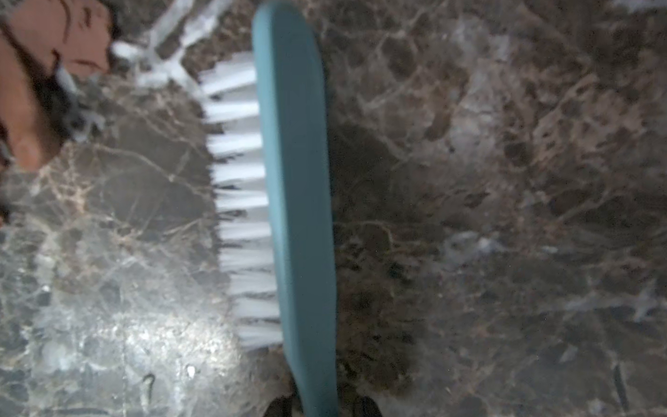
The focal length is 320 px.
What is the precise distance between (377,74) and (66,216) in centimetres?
9.9

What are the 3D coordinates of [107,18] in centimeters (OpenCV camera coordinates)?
(-6.1, -4.7, 8.5)

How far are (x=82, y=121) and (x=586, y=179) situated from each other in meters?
0.147

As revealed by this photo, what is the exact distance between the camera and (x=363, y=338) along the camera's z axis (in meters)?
0.099

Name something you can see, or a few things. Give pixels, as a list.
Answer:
- teal brush (295,184)

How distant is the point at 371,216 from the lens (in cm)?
9.6

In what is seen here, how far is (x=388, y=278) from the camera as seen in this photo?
0.098 m

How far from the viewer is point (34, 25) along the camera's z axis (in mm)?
84

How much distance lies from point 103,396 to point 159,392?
19 millimetres

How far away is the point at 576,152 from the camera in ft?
0.316

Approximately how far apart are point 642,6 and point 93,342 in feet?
0.602

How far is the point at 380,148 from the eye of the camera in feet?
0.307

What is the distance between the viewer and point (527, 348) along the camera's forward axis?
0.102 m

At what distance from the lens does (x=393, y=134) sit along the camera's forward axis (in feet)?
0.307

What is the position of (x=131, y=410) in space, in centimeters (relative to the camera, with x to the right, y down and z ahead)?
(-6.7, 6.2, 9.8)
